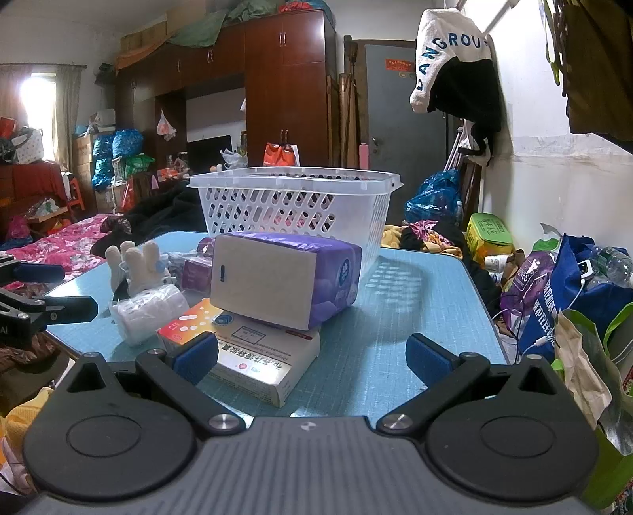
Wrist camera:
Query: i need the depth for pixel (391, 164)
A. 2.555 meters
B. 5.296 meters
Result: A
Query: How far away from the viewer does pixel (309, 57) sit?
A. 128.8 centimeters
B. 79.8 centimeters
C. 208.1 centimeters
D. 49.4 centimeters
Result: C
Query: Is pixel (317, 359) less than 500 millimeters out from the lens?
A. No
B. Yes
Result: B
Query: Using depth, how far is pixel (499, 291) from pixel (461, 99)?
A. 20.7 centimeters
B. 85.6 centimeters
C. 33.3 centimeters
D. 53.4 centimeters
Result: B
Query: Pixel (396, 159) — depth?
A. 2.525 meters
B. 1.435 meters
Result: A
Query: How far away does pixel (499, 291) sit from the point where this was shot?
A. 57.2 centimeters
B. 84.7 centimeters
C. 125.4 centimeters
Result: B
